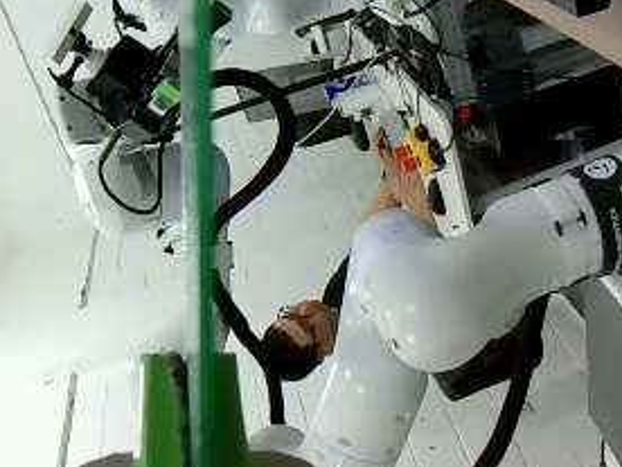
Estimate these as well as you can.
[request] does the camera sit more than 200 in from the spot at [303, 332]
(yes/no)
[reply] No.
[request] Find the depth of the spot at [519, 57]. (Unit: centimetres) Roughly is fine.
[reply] 218 cm.
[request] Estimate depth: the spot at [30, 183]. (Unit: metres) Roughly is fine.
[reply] 5.21 m.
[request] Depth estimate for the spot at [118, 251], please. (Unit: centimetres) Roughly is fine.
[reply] 535 cm.
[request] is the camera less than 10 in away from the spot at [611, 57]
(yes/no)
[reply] No.
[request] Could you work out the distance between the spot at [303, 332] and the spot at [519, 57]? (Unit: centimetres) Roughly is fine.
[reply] 99 cm.
